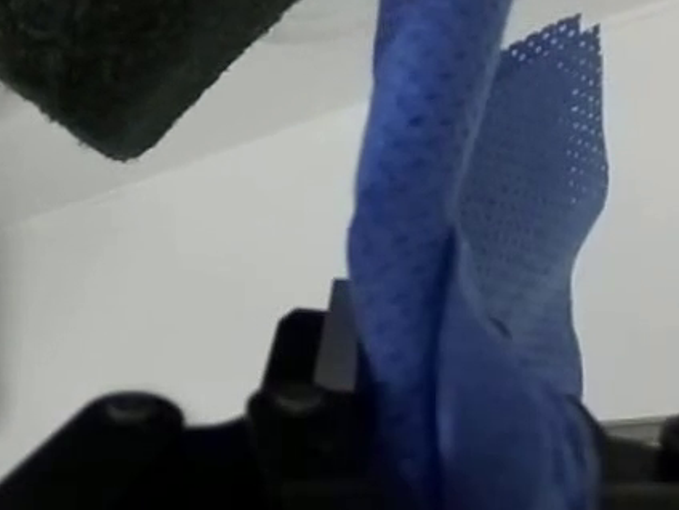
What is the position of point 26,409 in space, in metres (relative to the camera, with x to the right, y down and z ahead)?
(-0.230, 0.114, 0.841)

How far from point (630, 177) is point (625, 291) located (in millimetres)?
48

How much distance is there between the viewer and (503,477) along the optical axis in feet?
0.397

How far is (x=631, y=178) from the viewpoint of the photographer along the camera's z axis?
1.695ft

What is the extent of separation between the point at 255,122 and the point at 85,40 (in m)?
0.427

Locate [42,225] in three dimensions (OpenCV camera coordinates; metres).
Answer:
(-0.213, -0.021, 0.822)

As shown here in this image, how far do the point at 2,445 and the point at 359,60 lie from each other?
18.42 inches

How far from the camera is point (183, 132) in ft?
2.085

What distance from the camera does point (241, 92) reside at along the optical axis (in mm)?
584

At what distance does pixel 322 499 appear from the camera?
0.340ft

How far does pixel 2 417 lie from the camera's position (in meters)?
0.861

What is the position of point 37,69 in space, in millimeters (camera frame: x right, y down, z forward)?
(-55, -34, 208)

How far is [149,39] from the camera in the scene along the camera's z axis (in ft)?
0.732

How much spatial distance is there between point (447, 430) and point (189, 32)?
0.128m

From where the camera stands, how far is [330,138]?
0.636 m

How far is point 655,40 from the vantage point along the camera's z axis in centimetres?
51.2
